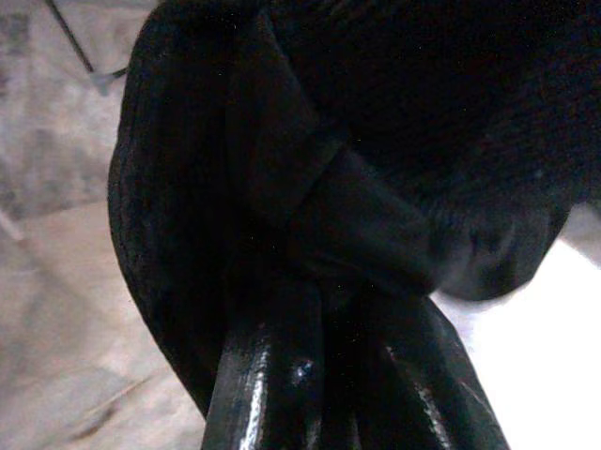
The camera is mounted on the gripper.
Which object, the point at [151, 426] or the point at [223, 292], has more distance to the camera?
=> point at [151, 426]
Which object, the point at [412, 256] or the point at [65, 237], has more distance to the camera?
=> point at [65, 237]
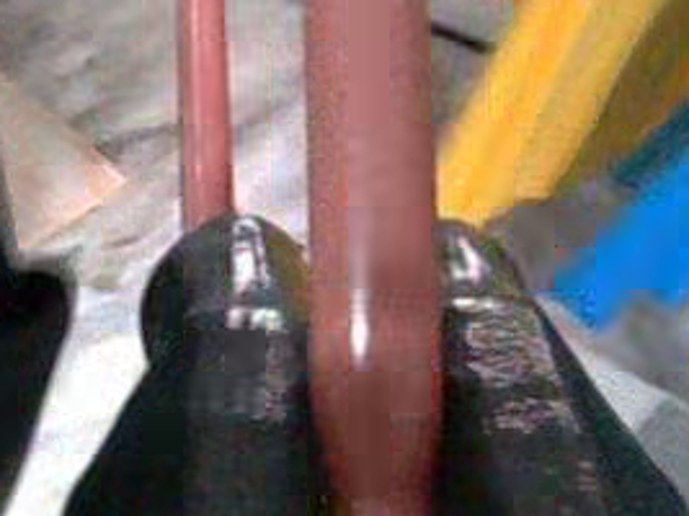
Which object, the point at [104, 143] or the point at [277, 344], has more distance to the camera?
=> point at [104, 143]
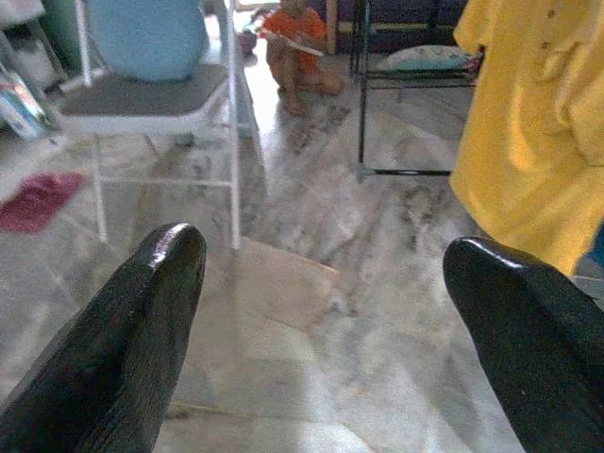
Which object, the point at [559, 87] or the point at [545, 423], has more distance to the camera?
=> point at [559, 87]
